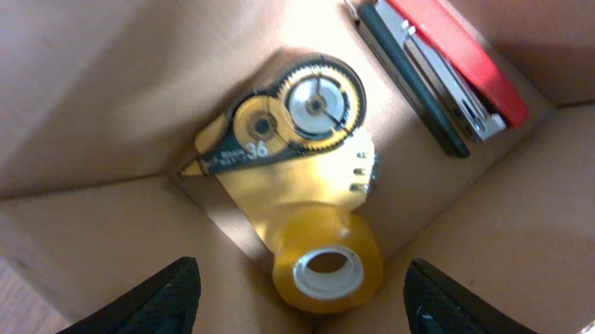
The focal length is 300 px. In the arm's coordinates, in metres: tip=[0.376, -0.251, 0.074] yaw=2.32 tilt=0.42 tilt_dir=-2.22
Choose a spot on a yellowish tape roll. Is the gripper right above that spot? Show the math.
Yellowish tape roll: pixel (327, 269)
Where the gripper would land: (305, 234)
Error right in the picture ≈ 0.011 m
Error up in the picture ≈ -0.021 m
Picture right, in the arm's axes = (cos(yaw), sin(yaw)) = (cos(2.32), sin(2.32)) = (-0.681, 0.732)
Picture up, in the arm's axes = (-sin(yaw), cos(yaw)) = (-0.732, -0.681)
Move = error right · picture right + error up · picture up = 0.011 · (-0.681, 0.732) + (-0.021) · (-0.732, -0.681) = (0.008, 0.022) m
Goal = tip + move = (0.376, -0.251) + (0.008, 0.022) = (0.384, -0.229) m
Length of the move = √(0.008² + 0.022²) = 0.023 m
Lined up (within 0.02 m)? 0.023 ≥ 0.02, so no
